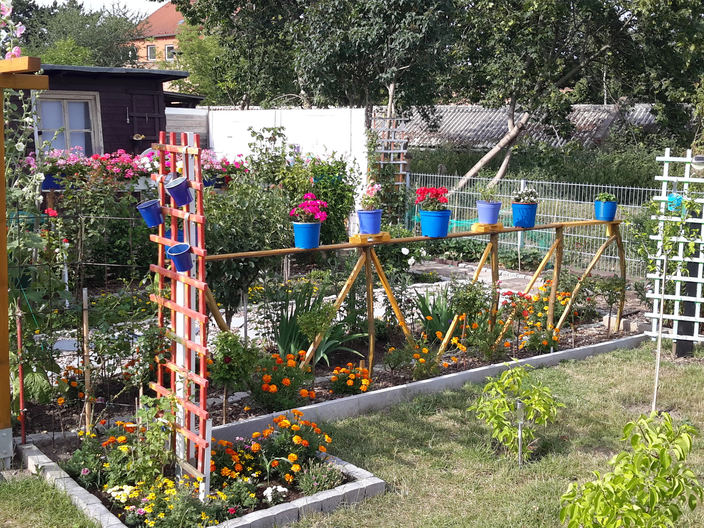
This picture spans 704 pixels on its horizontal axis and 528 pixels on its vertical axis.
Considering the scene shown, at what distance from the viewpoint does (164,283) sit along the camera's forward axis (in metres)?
4.06

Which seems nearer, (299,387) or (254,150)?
(299,387)

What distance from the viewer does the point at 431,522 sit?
134 inches

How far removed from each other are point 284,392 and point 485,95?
13900 mm

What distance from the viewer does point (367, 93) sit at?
14548 millimetres

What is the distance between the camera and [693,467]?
4121mm

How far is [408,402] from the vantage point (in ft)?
16.2

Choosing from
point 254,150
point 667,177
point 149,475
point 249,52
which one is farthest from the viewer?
point 249,52

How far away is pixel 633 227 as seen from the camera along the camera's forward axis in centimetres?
774

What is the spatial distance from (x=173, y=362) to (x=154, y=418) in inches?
12.4

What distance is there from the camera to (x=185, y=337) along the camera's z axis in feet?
11.6

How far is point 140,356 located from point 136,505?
0.81 m

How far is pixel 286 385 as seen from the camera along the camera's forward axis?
461cm

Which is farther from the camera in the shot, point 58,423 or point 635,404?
point 635,404

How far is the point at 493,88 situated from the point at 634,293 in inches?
342

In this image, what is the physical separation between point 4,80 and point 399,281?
12.1 ft

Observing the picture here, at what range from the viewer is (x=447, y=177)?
464 inches

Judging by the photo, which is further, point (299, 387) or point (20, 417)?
point (299, 387)

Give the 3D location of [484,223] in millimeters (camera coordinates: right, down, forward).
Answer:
(1098, -336, 5939)

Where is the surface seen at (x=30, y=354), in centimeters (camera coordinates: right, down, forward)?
(-186, 52, 405)

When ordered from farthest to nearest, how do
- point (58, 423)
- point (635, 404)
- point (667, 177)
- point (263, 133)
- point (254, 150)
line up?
point (263, 133), point (254, 150), point (667, 177), point (635, 404), point (58, 423)

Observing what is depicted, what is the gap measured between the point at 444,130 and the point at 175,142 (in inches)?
936

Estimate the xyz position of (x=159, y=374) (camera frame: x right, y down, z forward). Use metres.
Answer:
(-1.06, 0.61, 3.87)
